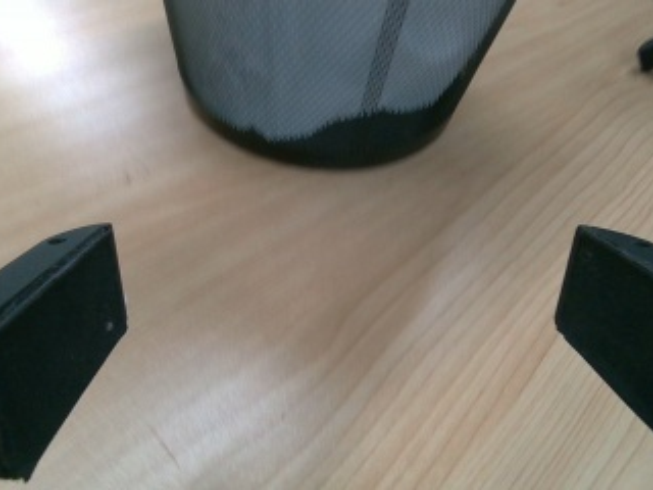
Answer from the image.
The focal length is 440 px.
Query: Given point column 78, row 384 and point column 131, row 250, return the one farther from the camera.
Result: Point column 131, row 250 sits farther back.
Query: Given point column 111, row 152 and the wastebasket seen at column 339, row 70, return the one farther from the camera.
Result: Point column 111, row 152 sits farther back.
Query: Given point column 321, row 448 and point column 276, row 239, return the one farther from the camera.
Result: Point column 276, row 239 sits farther back.
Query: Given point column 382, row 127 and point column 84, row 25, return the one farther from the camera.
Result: Point column 84, row 25 sits farther back.
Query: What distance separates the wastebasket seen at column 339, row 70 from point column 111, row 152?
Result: Around 14 centimeters.
